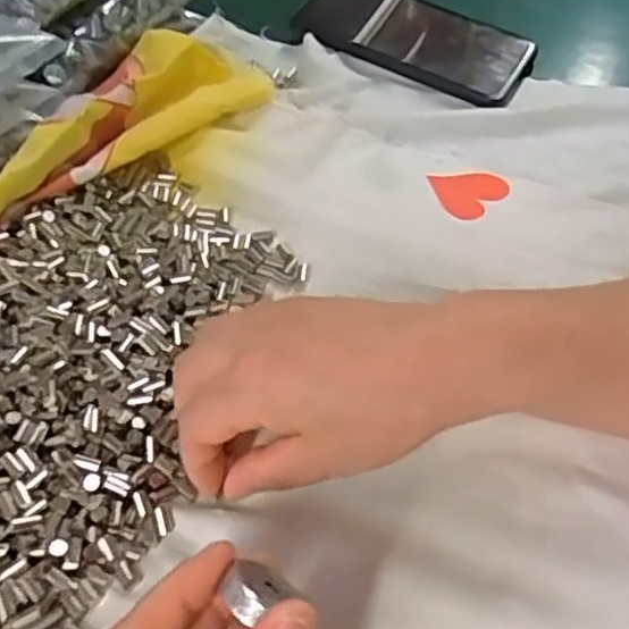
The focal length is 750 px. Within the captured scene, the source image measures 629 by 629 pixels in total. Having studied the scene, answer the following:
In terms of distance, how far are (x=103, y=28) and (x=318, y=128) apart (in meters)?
0.138

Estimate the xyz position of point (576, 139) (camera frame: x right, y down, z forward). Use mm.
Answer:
(165, -110, 449)

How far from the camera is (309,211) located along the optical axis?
0.412 meters

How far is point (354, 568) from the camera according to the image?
30.4cm

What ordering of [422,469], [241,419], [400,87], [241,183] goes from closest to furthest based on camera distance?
[241,419]
[422,469]
[241,183]
[400,87]

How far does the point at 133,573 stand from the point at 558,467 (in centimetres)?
17.9

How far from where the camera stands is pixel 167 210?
42.5 cm

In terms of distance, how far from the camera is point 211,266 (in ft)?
1.292

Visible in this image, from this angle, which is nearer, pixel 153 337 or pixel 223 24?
pixel 153 337

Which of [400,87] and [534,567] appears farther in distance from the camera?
[400,87]

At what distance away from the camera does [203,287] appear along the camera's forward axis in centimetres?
38.2

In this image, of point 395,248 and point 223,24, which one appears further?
point 223,24

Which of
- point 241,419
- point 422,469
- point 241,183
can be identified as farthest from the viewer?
point 241,183

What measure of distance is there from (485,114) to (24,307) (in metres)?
0.287

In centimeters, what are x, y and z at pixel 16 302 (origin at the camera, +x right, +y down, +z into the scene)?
(-13.7, -0.7, 37.0)

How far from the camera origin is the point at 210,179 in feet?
1.434

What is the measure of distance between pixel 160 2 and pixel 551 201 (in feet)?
0.911

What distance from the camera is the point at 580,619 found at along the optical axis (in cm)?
28.9

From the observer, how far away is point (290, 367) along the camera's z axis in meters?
0.275

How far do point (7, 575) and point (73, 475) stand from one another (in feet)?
0.133

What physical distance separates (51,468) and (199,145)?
207mm

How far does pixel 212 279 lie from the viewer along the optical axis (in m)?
0.387

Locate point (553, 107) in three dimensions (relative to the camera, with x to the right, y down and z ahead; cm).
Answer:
(15.4, -13.3, 46.0)
